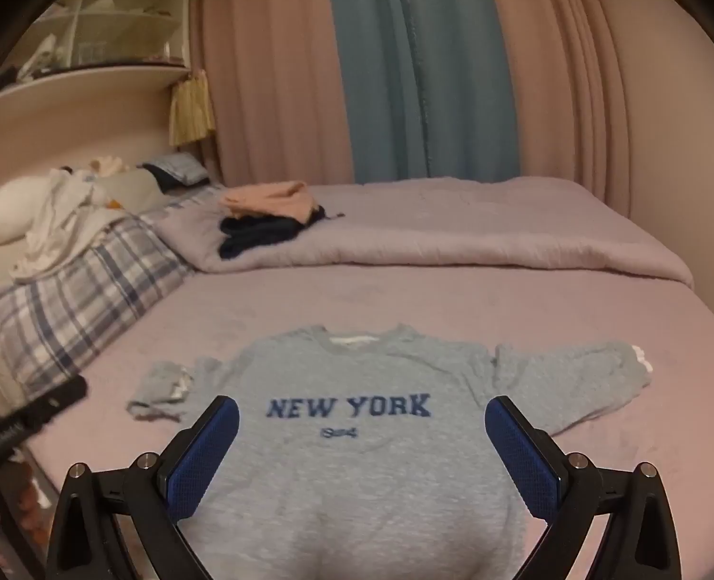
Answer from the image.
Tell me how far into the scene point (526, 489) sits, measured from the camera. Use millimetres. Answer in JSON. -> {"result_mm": 66}
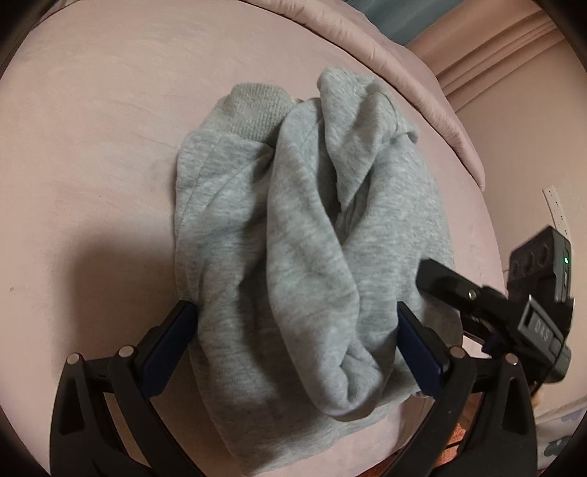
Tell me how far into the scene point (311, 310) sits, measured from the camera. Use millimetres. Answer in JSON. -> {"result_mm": 77}
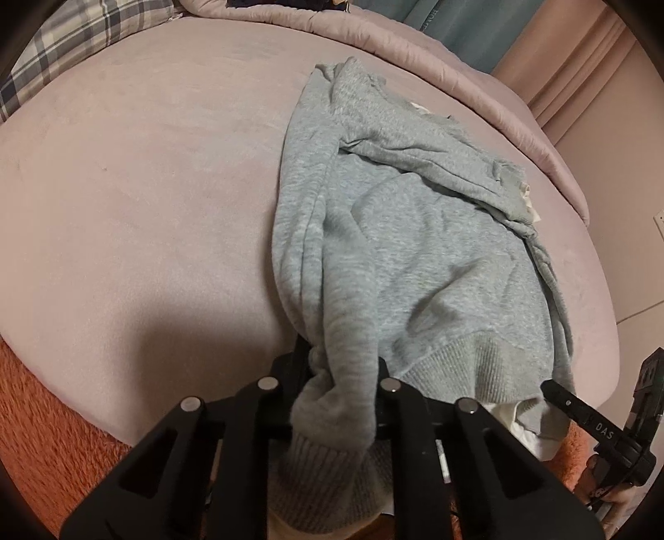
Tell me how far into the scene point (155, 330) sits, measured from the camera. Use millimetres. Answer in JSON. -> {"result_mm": 99}
